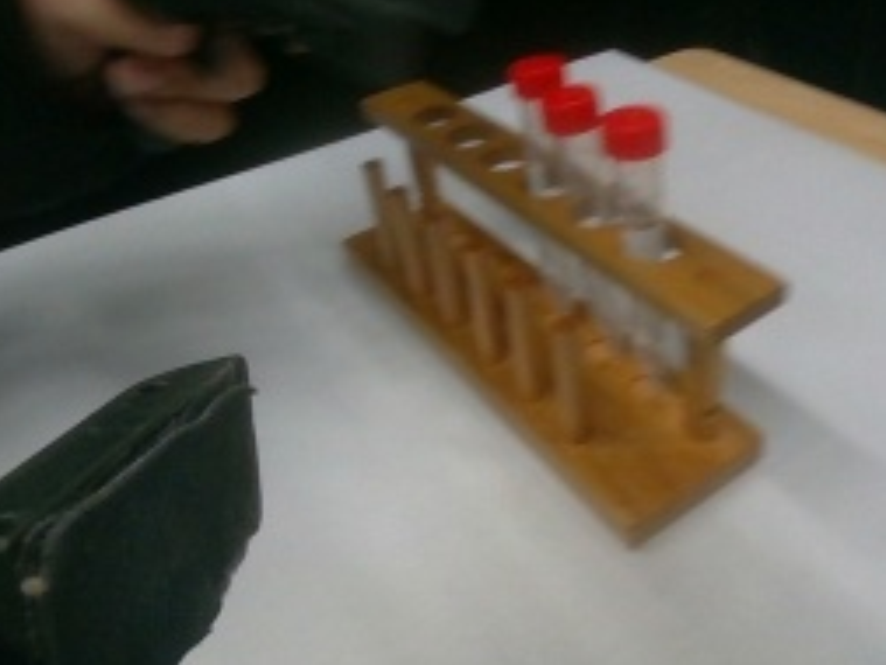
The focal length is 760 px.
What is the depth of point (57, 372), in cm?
36.9
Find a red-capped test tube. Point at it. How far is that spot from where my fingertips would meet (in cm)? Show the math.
Where the fingertips would meet: at (608, 386), depth ≈ 11.2 cm
Red-capped test tube: at (635, 131), depth ≈ 23.3 cm
Forward = object depth - fingertip depth = 23.3 - 11.2 = 12.1 cm
Right of the fingertips ≈ 1.8 cm
Down from the fingertips ≈ -7.1 cm
Distance = sqrt(forward^2 + right^2 + down^2) = sqrt(12.1^2 + 1.8^2 + (-7.1)^2) = 14.1 cm
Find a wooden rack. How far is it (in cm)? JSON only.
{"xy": [635, 428], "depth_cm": 29.6}
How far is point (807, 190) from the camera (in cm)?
44.9
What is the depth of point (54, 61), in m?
0.283
